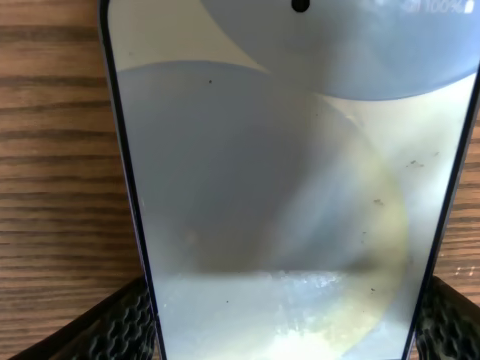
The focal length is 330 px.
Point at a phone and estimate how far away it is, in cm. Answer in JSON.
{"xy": [296, 103], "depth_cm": 6.9}
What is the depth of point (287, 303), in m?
0.090
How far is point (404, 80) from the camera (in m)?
0.068
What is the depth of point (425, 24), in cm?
6.4
